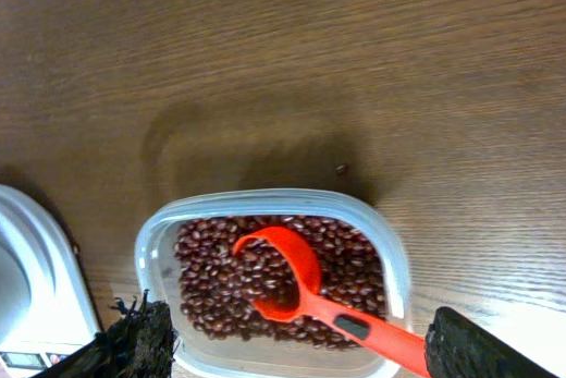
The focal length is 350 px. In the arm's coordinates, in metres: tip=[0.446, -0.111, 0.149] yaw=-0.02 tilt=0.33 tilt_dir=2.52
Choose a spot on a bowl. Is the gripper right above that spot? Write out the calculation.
Bowl: at (262, 363)
Where the gripper would land: (351, 226)
Error right in the picture ≈ -0.055 m
Error up in the picture ≈ -0.103 m
Picture right, in the arm's axes = (cos(yaw), sin(yaw)) = (cos(-0.02), sin(-0.02)) = (1.000, -0.020)
Picture up, in the arm's axes = (-sin(yaw), cos(yaw)) = (0.020, 1.000)
Move = error right × picture right + error up × picture up = -0.055 × (1.000, -0.020) + (-0.103) × (0.020, 1.000) = (-0.057, -0.102) m
Goal = tip + move = (0.446, -0.111) + (-0.057, -0.102) = (0.389, -0.213) m
Distance to move = √((-0.057)² + (-0.102)²) = 0.117 m
Lined up (within 0.02 m)? 0.117 ≥ 0.02, so no
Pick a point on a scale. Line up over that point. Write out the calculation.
Scale: at (1, 215)
Where the gripper would land: (351, 226)
Error right in the picture ≈ -0.306 m
Error up in the picture ≈ -0.036 m, after correcting for the viewing angle (in raw pixels, the point is above the landing spot)
Picture right, in the arm's axes = (cos(yaw), sin(yaw)) = (cos(-0.02), sin(-0.02)) = (1.000, -0.020)
Picture up, in the arm's axes = (-sin(yaw), cos(yaw)) = (0.020, 1.000)
Move = error right × picture right + error up × picture up = -0.306 × (1.000, -0.020) + (-0.036) × (0.020, 1.000) = (-0.307, -0.030) m
Goal = tip + move = (0.446, -0.111) + (-0.307, -0.030) = (0.139, -0.141) m
Distance to move = √((-0.307)² + (-0.030)²) = 0.308 m
Lined up to begin with (within 0.02 m)? 0.308 ≥ 0.02, so no
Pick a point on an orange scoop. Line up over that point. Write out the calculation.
Orange scoop: at (396, 344)
Where the gripper would land: (351, 226)
Error right in the picture ≈ 0.025 m
Error up in the picture ≈ -0.057 m
Picture right, in the arm's axes = (cos(yaw), sin(yaw)) = (cos(-0.02), sin(-0.02)) = (1.000, -0.020)
Picture up, in the arm's axes = (-sin(yaw), cos(yaw)) = (0.020, 1.000)
Move = error right × picture right + error up × picture up = 0.025 × (1.000, -0.020) + (-0.057) × (0.020, 1.000) = (0.024, -0.058) m
Goal = tip + move = (0.446, -0.111) + (0.024, -0.058) = (0.470, -0.169) m
Distance to move = √(0.024² + (-0.058)²) = 0.063 m
Lined up to begin with (within 0.02 m)? 0.063 ≥ 0.02, so no
